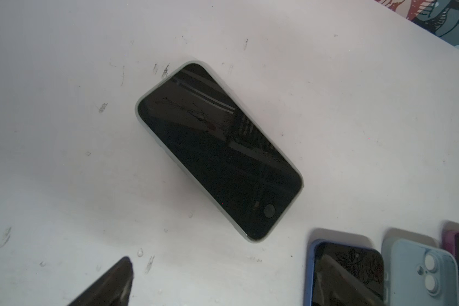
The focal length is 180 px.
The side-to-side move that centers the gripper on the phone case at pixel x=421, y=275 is 20 centimetres to the right.
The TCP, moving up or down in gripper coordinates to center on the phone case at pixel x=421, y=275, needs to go 9 centimetres down.
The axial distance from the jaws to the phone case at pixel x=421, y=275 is 5 centimetres.
